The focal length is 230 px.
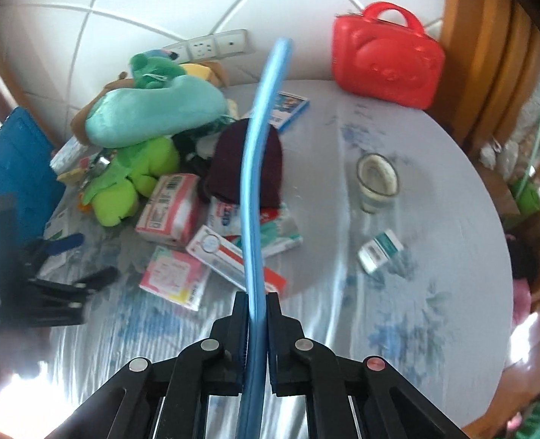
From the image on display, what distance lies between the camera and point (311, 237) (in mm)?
350

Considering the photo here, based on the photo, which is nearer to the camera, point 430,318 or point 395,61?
point 430,318

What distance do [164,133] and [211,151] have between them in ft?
0.33

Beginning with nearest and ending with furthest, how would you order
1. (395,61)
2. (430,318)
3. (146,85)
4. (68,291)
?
1. (68,291)
2. (430,318)
3. (146,85)
4. (395,61)

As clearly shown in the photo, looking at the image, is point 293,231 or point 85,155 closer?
point 293,231

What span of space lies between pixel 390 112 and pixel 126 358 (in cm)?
78.8

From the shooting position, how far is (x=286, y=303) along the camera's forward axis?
303 millimetres

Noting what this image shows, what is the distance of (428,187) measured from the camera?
0.39 m

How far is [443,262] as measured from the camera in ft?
1.02

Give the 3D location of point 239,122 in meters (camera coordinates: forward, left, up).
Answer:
(0.369, 0.049, 0.166)

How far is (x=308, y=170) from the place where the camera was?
419 millimetres

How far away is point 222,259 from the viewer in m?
0.30

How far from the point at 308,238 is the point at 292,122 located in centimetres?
28.9

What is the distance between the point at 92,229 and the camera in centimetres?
39.4

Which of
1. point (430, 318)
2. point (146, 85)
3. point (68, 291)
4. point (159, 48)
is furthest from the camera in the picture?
point (159, 48)

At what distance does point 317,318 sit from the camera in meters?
0.29

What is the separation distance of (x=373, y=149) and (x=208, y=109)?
33.4cm

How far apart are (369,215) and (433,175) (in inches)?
8.24

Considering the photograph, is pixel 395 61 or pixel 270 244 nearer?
pixel 270 244

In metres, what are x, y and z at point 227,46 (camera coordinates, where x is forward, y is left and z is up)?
(0.542, 0.115, 0.514)

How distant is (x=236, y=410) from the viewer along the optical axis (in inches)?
8.99

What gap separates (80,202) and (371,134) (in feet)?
2.15

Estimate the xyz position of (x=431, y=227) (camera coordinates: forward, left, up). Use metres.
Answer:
(0.344, -0.290, -0.008)
